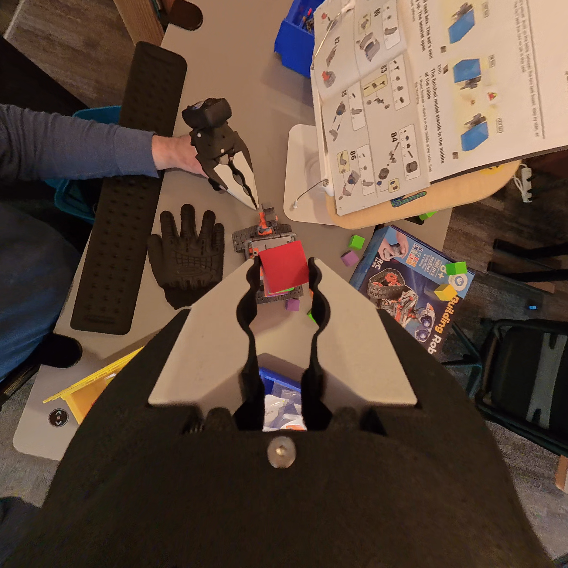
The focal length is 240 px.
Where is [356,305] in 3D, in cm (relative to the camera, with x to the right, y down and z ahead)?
(2.8, 0.8, 9.5)

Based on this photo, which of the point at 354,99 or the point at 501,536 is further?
the point at 354,99

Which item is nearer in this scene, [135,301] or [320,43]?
[320,43]

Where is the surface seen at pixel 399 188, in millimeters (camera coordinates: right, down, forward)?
(155, -129, 329)

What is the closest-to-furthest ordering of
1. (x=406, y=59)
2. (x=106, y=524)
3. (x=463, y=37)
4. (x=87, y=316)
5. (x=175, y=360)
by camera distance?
(x=106, y=524), (x=175, y=360), (x=463, y=37), (x=406, y=59), (x=87, y=316)

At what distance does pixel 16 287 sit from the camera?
0.374 m

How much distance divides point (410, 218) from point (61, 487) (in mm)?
673

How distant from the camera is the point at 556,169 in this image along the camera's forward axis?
180.4 centimetres

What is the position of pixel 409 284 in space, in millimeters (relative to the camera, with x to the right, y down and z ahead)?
(267, 0, 518)

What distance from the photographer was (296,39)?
49.0 centimetres

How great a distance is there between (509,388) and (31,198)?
2.010 m

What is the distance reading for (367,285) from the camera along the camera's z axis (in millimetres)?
507

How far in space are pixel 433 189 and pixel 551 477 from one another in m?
2.787

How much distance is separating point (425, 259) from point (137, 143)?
610mm

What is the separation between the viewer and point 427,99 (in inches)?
12.05

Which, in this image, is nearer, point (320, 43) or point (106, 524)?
point (106, 524)

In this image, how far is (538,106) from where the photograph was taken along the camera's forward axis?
253 millimetres

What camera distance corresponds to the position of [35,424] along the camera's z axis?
1.555 feet

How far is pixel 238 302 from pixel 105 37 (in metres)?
2.392

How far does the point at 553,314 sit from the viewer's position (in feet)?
6.063

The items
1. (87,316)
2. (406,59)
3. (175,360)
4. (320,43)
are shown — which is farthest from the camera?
(87,316)

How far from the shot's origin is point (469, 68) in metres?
0.281

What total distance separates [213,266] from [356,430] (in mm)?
484
